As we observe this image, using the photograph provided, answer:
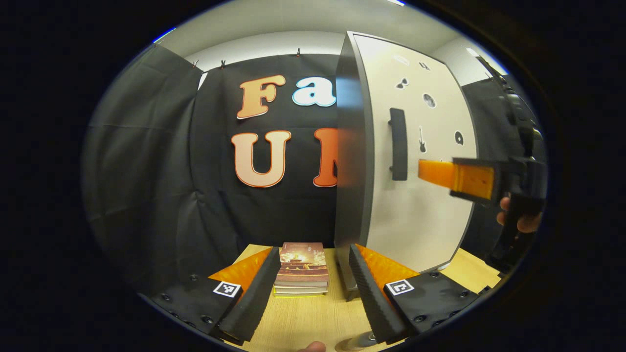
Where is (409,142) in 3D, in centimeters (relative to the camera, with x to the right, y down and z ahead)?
(20.0, -9.0, 29.1)

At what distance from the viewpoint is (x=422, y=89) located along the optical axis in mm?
276

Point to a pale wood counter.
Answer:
(313, 318)

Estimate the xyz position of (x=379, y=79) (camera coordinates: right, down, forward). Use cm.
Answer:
(14.9, -26.5, 27.8)

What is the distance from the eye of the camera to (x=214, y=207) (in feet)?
2.628

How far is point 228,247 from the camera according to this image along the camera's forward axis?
0.853 m

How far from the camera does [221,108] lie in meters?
0.746

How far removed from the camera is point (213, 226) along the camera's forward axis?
78.1cm

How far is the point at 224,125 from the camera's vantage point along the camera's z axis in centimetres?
77.0

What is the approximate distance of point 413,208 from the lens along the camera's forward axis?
1.006 feet

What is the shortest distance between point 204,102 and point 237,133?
350 millimetres

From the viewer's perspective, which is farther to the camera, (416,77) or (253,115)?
(253,115)

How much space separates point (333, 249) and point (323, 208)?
10.92 inches

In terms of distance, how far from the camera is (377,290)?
68 millimetres

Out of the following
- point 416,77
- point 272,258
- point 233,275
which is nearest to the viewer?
point 233,275

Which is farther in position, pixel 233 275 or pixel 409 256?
pixel 409 256

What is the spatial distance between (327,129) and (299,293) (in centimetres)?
83.3

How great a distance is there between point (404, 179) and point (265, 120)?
768 mm
